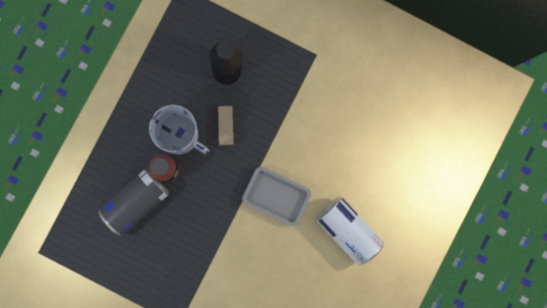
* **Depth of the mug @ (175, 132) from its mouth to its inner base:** 10.6 cm
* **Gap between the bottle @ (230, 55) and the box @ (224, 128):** 4.5 cm
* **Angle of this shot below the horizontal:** 84°
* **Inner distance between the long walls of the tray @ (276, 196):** 6.6 cm
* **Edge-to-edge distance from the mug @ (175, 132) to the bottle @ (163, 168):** 0.7 cm
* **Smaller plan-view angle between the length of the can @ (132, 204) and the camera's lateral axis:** 42°
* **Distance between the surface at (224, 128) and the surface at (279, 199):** 17.3 cm
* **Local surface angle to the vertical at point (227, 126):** 90°
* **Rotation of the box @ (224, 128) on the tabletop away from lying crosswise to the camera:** 88°
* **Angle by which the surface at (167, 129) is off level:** 0°
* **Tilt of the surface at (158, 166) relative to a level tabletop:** 0°
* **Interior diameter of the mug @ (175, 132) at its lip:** 8.0 cm
